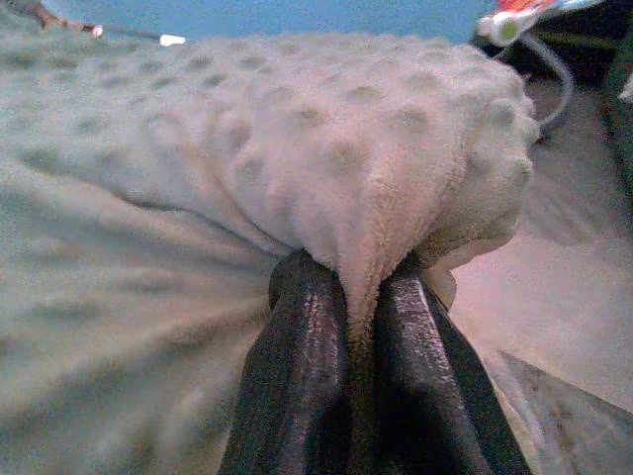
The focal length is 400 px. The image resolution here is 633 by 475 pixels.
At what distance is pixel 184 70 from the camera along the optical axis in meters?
0.16

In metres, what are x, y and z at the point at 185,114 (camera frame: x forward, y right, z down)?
(0.126, -0.041, -0.037)

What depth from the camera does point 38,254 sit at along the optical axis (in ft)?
0.33

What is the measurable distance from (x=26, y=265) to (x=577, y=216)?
1.05 metres

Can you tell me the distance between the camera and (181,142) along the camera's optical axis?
0.12 meters

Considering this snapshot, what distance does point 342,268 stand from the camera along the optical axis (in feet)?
0.24

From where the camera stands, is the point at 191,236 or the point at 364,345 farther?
the point at 191,236

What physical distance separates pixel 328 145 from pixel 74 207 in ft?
0.23

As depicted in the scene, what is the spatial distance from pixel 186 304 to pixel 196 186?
1.25 inches

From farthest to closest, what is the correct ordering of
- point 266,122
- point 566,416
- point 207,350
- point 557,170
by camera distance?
point 557,170, point 566,416, point 266,122, point 207,350

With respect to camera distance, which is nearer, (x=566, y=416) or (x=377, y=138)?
(x=377, y=138)

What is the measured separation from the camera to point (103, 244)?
0.10 metres

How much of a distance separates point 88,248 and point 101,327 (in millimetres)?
27

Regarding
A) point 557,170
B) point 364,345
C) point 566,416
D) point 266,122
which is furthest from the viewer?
point 557,170

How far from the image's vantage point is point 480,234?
11.3 cm

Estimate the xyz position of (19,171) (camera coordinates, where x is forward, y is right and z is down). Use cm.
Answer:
(11.0, -8.1, -1.7)

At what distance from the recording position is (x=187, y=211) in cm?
10.9

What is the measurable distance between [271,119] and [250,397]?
0.248ft

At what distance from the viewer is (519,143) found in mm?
105

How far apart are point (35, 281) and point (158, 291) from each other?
2.7cm

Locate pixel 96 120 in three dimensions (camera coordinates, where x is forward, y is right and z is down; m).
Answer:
(0.131, -0.072, -0.037)

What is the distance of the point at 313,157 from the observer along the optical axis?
0.294 feet

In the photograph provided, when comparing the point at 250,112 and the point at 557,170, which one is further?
the point at 557,170
